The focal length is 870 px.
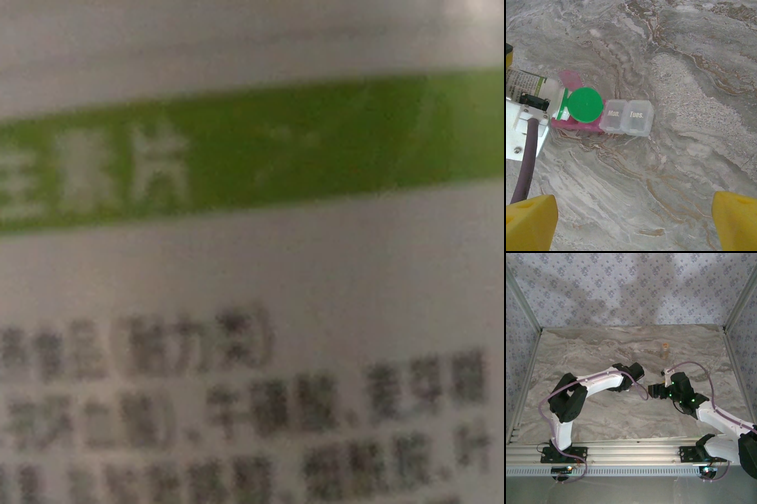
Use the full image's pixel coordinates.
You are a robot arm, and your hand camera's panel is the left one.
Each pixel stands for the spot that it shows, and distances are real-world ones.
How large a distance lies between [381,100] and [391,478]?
0.018 metres

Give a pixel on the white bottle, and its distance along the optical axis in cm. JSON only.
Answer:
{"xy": [242, 321], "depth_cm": 4.2}

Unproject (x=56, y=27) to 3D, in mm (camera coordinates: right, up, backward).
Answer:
(-9, 10, -43)

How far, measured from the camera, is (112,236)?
43 mm

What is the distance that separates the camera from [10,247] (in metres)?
0.044

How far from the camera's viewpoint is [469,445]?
4.3 cm

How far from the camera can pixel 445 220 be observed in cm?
4.2

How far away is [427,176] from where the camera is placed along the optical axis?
42 millimetres

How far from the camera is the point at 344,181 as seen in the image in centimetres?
4.2

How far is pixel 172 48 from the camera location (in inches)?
1.65

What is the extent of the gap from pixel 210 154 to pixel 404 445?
1.7cm

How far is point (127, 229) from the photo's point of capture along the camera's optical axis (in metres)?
0.042

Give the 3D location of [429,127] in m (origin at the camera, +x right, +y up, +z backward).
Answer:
(0.009, 0.006, -0.042)
